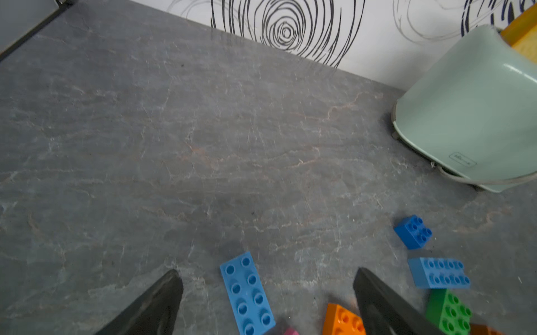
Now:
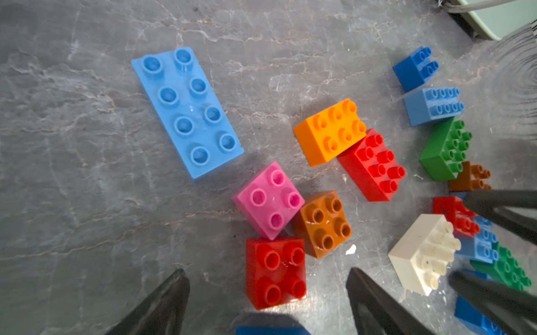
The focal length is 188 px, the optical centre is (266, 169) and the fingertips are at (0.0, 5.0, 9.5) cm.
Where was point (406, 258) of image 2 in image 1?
out of view
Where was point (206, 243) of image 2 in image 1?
out of view
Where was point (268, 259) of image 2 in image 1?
out of view
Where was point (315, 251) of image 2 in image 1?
out of view
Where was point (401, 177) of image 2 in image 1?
out of view
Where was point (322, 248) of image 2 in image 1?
out of view
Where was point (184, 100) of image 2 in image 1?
[244, 289]
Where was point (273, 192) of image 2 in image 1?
out of view
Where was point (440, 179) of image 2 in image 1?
out of view
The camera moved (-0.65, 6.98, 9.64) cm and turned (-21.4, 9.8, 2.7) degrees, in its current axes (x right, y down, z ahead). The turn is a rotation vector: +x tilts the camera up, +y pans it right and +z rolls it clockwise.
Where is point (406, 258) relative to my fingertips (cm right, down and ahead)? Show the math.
In image 1: out of view, so can't triangulate
Estimated depth ≈ 15.0 cm
Right of the camera ≈ 11.2 cm
Down from the camera ≈ 6.7 cm
From the fingertips = (right, down, depth) - fingertips = (11.2, 6.7, 15.0) - (0.0, 5.0, 9.5) = (11.2, 1.7, 5.5) cm
Between the fingers? no
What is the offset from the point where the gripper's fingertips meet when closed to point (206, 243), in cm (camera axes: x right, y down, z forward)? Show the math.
In image 1: out of view, so can't triangulate
Estimated depth ≈ 11.1 cm
Right of the camera ≈ -3.5 cm
Down from the camera ≈ 4.1 cm
From the fingertips = (right, down, depth) - fingertips = (-3.5, 4.1, 11.1) - (0.0, 5.0, 9.5) = (-3.5, -0.9, 1.6) cm
Between the fingers? no
